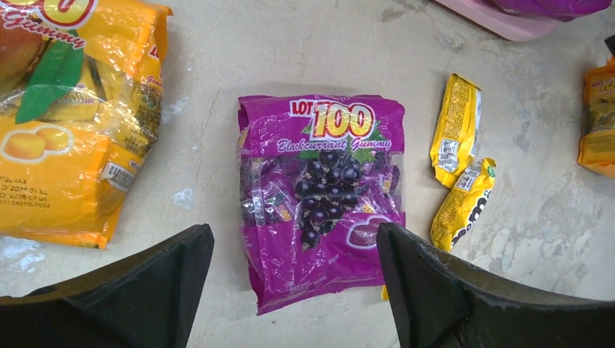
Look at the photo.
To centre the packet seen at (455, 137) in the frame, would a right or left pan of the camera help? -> right
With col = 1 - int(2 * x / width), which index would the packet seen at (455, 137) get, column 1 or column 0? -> column 0
